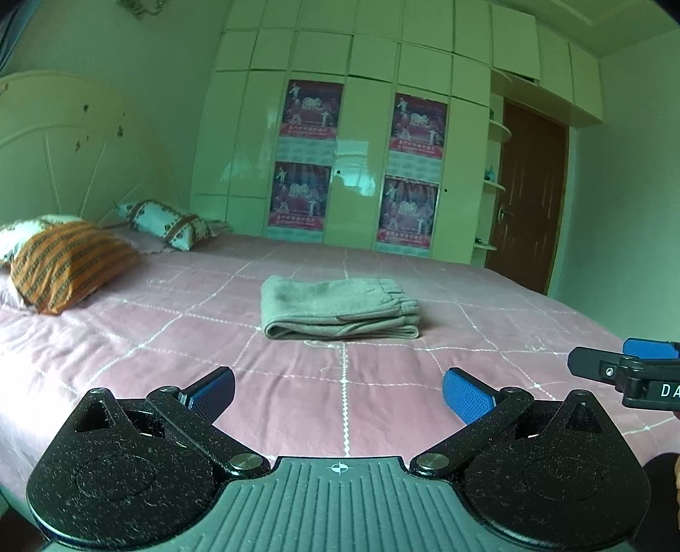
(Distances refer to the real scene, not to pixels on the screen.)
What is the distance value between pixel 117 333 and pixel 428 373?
464 mm

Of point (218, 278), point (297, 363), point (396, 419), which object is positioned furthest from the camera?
point (218, 278)

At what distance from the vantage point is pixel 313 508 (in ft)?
0.161

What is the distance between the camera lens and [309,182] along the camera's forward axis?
1968 mm

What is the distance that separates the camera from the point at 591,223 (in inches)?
85.17

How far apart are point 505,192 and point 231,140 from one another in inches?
87.36

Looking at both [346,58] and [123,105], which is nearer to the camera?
[123,105]

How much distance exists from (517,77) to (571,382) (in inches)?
96.72

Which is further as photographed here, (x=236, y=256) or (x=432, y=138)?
(x=432, y=138)

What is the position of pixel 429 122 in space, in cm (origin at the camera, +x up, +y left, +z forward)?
(115.1, -59.0, 186.9)

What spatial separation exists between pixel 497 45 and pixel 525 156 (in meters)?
1.051

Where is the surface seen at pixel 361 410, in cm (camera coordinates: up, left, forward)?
(-12.2, -2.1, 32.4)

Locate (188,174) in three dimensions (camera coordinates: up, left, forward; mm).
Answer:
(789, 1002, 1823)

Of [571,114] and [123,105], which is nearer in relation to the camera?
[123,105]

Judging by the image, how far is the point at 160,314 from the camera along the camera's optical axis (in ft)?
1.645

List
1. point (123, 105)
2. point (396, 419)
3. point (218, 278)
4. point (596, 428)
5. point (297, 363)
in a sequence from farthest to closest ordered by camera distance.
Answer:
1. point (123, 105)
2. point (218, 278)
3. point (297, 363)
4. point (396, 419)
5. point (596, 428)

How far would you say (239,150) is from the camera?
1881mm

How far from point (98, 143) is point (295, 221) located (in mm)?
1328

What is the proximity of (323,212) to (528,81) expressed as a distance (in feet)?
6.433

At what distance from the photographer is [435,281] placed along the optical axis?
3.453 feet

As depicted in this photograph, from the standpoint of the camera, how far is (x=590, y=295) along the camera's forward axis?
2.159m

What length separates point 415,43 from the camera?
167.2cm

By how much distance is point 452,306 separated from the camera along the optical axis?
78.8 centimetres
